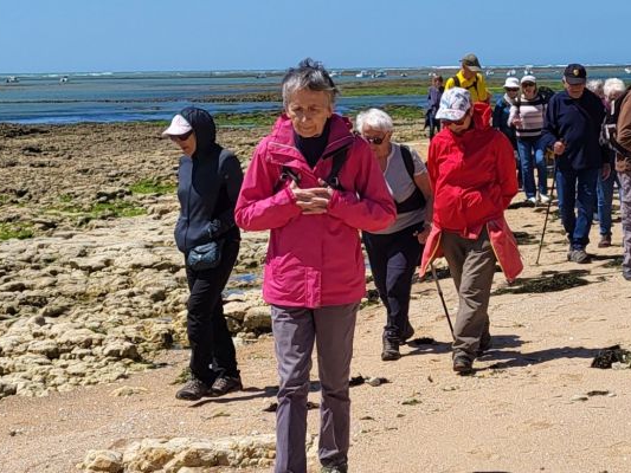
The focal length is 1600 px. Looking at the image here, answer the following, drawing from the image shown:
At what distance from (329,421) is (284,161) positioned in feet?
2.89

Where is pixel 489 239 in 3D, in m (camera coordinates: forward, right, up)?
(7.47, 0.81, -0.01)

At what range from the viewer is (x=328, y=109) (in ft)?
16.0

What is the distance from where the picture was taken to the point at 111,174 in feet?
77.0

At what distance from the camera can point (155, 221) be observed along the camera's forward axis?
16.6 meters

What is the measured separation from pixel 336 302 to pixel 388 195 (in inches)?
15.3

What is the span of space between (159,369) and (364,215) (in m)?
3.97

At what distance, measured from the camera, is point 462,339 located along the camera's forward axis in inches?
295

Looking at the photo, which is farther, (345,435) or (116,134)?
(116,134)

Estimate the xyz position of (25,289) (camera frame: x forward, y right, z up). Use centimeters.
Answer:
(1189, -215, -39)

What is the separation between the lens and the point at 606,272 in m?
10.6

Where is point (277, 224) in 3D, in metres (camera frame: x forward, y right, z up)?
(4.86, -0.11, 0.04)

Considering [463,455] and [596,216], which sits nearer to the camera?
[463,455]

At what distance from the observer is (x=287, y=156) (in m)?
4.91

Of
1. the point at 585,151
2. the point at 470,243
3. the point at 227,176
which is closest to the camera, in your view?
the point at 227,176

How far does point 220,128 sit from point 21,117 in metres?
15.5

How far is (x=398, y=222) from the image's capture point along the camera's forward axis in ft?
24.0

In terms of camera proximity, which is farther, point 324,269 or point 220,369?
point 220,369

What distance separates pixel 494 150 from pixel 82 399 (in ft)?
7.79

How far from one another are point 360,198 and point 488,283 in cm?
267

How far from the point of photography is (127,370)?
857 centimetres

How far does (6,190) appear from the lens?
21.3m

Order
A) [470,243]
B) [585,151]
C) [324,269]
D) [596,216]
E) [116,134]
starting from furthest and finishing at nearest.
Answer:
[116,134]
[596,216]
[585,151]
[470,243]
[324,269]
